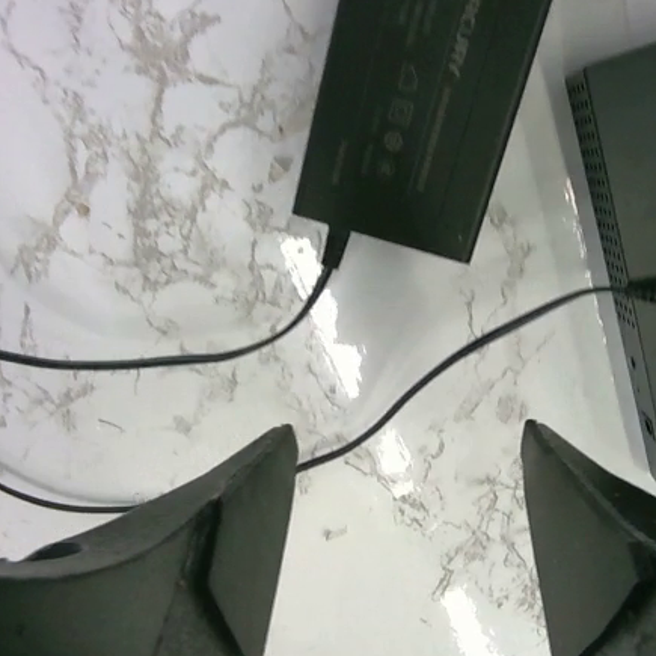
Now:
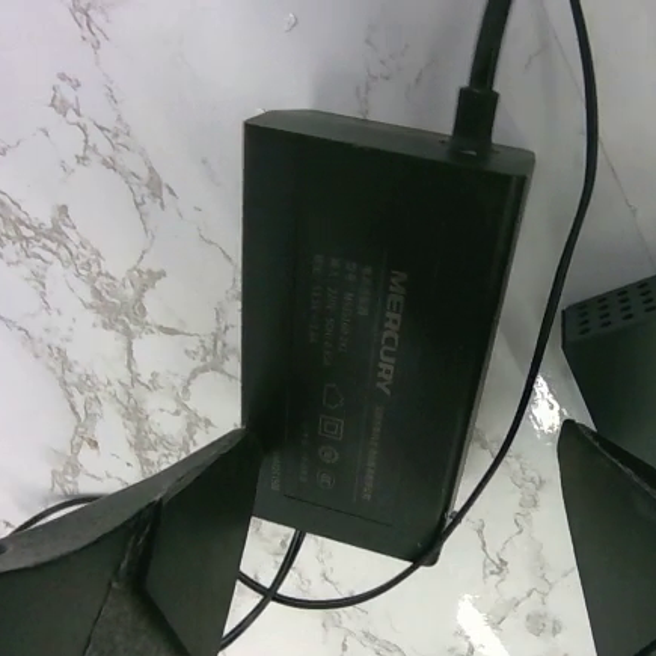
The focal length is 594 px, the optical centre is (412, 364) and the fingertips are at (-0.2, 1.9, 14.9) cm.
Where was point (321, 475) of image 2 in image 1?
[382, 165]
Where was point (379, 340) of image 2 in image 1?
[458, 22]
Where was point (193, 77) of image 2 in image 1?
out of view
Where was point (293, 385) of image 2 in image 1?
[374, 67]
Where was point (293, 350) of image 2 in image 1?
[381, 32]
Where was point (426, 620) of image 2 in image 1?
[404, 413]
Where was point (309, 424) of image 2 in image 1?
[381, 109]
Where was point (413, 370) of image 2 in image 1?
[480, 58]
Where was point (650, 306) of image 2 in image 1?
[638, 53]
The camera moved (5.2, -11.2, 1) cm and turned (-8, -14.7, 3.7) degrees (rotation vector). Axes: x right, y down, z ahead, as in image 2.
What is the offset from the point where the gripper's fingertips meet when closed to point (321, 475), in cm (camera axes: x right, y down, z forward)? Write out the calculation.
Same point in image 1: (382, 165)
Lens distortion: small
Without the rotation = (382, 165) rotated by (8, 14.7, -3.7) degrees = (522, 60)
Shift in y = 60 - 475 = -415 px
Pixels from centre = 60 - 364 = -304 px
Depth = (focal length * move down - pixels from centre * move ahead) / shift = (594 * (-11.2) - (-304) * 1) / (-415) = (-6652.8 - (-304)) / (-415) = -6348.8 / (-415) = 15.3 cm
Right of the camera = (x - centre x) * depth / focal length = (321 - 412) * 15.3 / 594 = -2.3 cm
Down from the camera = (y - centre y) * depth / focal length = (475 - 364) * 15.3 / 594 = 2.9 cm
From the fingertips = (right, down, depth) - fingertips = (-2.3, 2.9, 15.3) - (-0.2, 1.9, 14.9) = (-2.1, 1.0, 0.4) cm
Between the fingers? maybe
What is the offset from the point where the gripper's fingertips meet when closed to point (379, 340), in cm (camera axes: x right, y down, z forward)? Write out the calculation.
Same point in image 1: (458, 22)
Lens distortion: small
Without the rotation = (458, 22) rotated by (8, 14.7, -3.7) degrees = (602, -130)
Shift in y = -130 - 340 = -470 px
Pixels from centre = -130 - 364 = -494 px
Depth = (focal length * move down - pixels from centre * move ahead) / shift = (594 * (-11.2) - (-494) * 1) / (-470) = (-6652.8 - (-494)) / (-470) = -6158.8 / (-470) = 13.1 cm
Right of the camera = (x - centre x) * depth / focal length = (379 - 412) * 13.1 / 594 = -0.7 cm
Down from the camera = (y - centre y) * depth / focal length = (340 - 364) * 13.1 / 594 = -0.5 cm
From the fingertips = (right, down, depth) - fingertips = (-0.7, -0.5, 13.1) - (-0.2, 1.9, 14.9) = (-0.5, -2.4, -1.8) cm
Between the fingers? no
